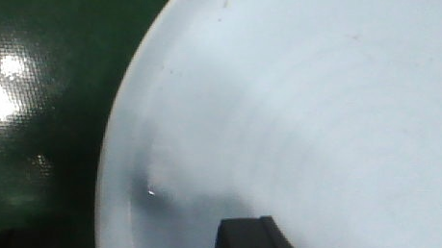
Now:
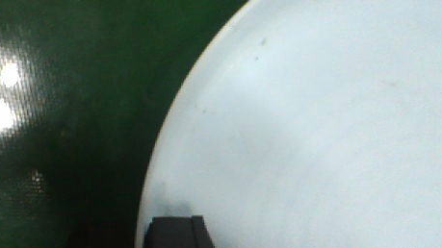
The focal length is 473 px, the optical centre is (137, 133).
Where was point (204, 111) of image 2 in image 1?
[175, 72]
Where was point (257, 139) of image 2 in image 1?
[226, 98]
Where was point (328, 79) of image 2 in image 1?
[290, 39]
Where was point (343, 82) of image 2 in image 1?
[304, 41]
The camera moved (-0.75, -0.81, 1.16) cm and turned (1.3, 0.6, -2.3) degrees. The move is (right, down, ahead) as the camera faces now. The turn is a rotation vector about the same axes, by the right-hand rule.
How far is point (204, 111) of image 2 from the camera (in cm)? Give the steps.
Same point in image 1: (175, 72)
Lens distortion: small
Corrected for the turn = (175, 72) rotated by (-1.3, -0.6, 2.3) degrees = (172, 84)
Parallax in x = 172 - 204 = -32 px
Pixels from centre = 172 - 137 = 35 px
Depth = (focal length * move right - pixels from centre * move ahead) / parallax = (473 * (-0.75) - 35 * 1.16) / (-32) = (-354.75 - 40.6) / (-32) = -395.35 / (-32) = 12.4 cm
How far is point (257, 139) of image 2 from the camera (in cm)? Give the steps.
Same point in image 1: (226, 98)
Lens distortion: small
Corrected for the turn = (226, 98) rotated by (-1.3, -0.6, 2.3) degrees = (222, 112)
Parallax in x = 222 - 257 = -35 px
Pixels from centre = 222 - 137 = 85 px
Depth = (focal length * move right - pixels from centre * move ahead) / parallax = (473 * (-0.75) - 85 * 1.16) / (-35) = (-354.75 - 98.6) / (-35) = -453.35 / (-35) = 13.0 cm
